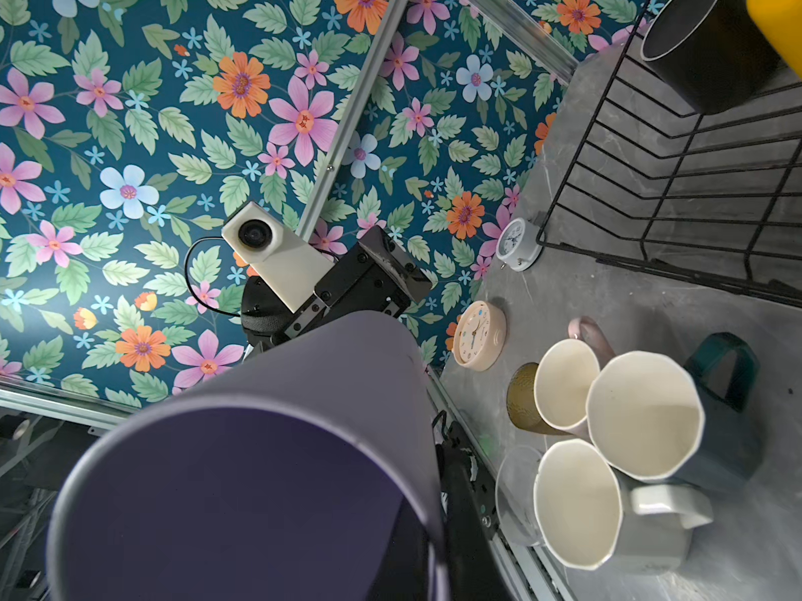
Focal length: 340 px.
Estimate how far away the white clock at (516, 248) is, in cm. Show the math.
Real size: about 7.8 cm
Edge pixels: (505, 263), (533, 226)
Size in pixels = sqrt((533 - 505)^2 + (263 - 226)^2) = 46 px
Depth = focal length * real size / size in pixels = 340 * 7.8 / 46 = 57.7 cm
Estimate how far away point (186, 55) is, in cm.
60.2
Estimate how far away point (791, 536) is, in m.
0.23
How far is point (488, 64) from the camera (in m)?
0.75
